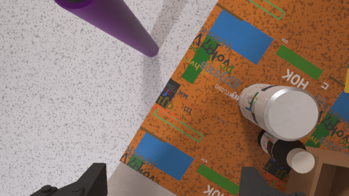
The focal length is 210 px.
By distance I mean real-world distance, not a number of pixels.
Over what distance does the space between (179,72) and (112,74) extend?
3.187 ft

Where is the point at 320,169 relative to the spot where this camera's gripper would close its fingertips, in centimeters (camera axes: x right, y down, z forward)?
(22.1, 5.3, 18.1)

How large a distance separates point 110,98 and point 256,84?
3.486ft

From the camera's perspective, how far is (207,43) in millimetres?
364

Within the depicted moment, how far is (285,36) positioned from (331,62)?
9.0 centimetres

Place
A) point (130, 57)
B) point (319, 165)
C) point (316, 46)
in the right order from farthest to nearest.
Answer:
point (130, 57) → point (316, 46) → point (319, 165)

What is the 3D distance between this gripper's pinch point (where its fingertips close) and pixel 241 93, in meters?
0.26

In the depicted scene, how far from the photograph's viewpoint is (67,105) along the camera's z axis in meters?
1.29

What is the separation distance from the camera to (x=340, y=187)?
362 mm

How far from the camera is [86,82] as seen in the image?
1.27 metres

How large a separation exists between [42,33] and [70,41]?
0.18 meters

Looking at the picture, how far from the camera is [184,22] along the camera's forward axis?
1.22 m

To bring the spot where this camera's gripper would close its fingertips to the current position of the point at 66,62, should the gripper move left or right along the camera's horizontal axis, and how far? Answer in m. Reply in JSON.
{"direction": "left", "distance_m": 0.640}

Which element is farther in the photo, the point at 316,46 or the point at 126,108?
the point at 126,108

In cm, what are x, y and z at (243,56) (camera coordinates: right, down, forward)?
(11.9, -7.2, 36.4)

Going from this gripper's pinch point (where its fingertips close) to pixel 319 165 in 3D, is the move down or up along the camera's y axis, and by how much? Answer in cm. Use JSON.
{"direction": "down", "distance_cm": 4.7}

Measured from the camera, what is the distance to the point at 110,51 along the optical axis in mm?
1246

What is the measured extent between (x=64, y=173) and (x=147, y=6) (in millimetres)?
1150

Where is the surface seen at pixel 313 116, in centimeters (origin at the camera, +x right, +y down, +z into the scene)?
(16.4, 2.2, 25.1)

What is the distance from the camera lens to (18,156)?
1.33m

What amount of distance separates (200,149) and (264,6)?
0.27 metres

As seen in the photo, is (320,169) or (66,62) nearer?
(320,169)

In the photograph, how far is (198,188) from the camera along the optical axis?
0.39 metres

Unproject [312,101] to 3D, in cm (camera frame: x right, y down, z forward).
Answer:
(16.2, 0.4, 24.9)

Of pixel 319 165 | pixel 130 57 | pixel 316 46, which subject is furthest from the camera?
pixel 130 57

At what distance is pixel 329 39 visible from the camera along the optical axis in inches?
14.08
